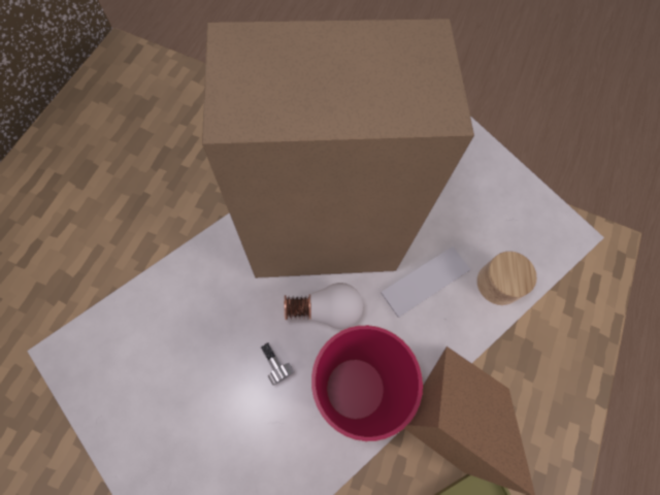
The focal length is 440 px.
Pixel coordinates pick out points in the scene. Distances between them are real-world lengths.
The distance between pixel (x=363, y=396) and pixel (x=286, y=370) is 7.9 cm.
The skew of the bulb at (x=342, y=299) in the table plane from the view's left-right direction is 3 degrees.
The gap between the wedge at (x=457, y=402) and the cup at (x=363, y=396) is 1.0 cm.
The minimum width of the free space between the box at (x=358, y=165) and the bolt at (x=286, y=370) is 6.9 cm.
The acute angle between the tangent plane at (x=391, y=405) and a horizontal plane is 82 degrees.
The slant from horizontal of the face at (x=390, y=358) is 82 degrees.
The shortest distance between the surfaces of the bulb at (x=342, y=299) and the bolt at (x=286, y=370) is 2.6 cm.
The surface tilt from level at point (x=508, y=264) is 0 degrees.
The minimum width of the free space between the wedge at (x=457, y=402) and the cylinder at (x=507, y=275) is 6.6 cm.
